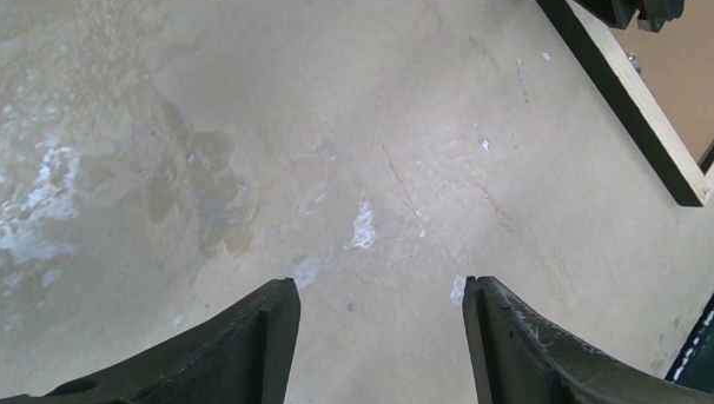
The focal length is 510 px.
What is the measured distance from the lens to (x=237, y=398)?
99mm

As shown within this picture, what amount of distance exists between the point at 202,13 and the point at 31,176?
9.9 centimetres

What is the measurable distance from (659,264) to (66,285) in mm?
353

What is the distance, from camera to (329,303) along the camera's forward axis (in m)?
0.260

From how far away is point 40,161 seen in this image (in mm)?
219

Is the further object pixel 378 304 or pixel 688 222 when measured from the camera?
pixel 688 222

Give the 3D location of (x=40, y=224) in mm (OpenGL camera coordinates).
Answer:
(-128, -9, -219)

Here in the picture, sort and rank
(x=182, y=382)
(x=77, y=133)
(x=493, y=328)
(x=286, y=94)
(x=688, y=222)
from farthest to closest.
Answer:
1. (x=688, y=222)
2. (x=286, y=94)
3. (x=77, y=133)
4. (x=493, y=328)
5. (x=182, y=382)

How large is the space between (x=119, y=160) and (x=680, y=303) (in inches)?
14.54

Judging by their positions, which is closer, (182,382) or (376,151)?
(182,382)

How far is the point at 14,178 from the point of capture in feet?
0.709

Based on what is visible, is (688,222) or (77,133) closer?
(77,133)

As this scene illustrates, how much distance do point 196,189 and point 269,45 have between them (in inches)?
2.99

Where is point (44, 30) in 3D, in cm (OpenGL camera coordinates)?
(-12.6, 7.0, -21.8)

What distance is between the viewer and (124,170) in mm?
229

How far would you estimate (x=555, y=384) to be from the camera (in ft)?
0.237

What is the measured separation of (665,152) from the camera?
31.8cm

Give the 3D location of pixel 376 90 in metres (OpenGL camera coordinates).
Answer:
(0.011, 0.058, -0.264)

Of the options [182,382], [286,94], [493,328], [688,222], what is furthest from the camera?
[688,222]

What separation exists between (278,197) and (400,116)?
0.077m

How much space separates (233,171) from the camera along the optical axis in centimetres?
24.3

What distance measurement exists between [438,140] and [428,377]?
0.132 meters

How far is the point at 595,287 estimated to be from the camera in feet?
1.043
